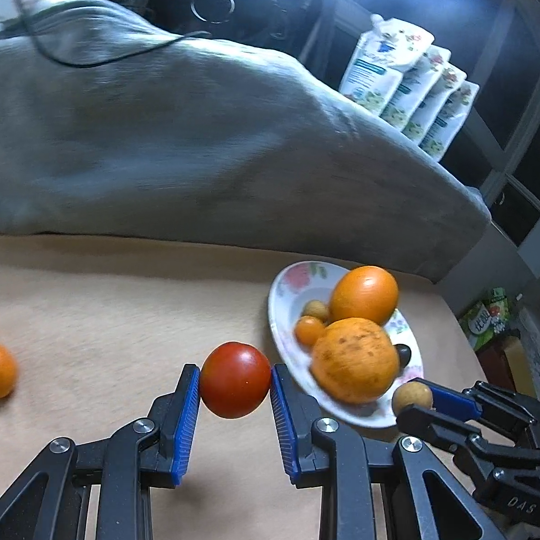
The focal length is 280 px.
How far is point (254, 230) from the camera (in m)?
0.251
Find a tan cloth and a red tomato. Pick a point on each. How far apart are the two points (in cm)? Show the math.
Tan cloth: pixel (94, 316), depth ≈ 19.3 cm
Red tomato: pixel (236, 379), depth ≈ 10.6 cm
Offset across the image ≈ 10.8 cm
Depth offset = 19.3 − 10.6 = 8.7 cm
Distance = √(offset across the image² + depth offset²) = √(10.8² + 8.7²) = 13.9 cm
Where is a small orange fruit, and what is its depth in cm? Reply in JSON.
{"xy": [310, 329], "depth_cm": 23.4}
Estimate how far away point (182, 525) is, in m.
0.125
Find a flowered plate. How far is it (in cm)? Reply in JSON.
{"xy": [289, 288], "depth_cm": 25.6}
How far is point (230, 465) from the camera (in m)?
0.159
